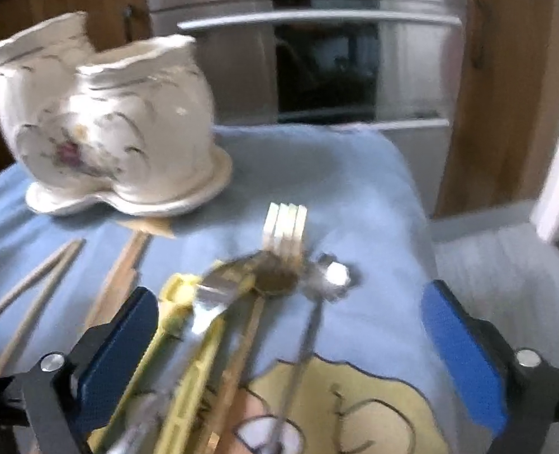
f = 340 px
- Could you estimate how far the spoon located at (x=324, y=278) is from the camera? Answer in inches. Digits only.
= 7.4
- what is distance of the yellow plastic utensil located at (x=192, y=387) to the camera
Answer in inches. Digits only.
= 5.5
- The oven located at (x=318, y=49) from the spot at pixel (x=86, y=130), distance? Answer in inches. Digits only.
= 18.5
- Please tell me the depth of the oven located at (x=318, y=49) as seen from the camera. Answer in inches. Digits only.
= 21.2
